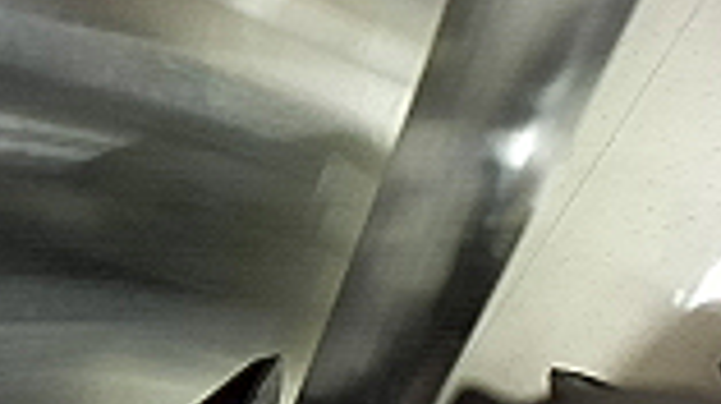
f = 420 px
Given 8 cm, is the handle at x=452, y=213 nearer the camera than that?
No.
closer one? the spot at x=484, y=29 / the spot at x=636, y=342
The spot at x=484, y=29.
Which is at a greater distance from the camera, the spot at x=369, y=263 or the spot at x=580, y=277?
The spot at x=580, y=277.
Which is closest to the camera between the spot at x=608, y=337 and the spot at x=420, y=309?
The spot at x=420, y=309.
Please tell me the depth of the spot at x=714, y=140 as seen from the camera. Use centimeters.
About 64.5 cm.
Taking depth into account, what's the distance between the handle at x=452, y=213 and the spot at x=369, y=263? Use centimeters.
About 3.2 cm.
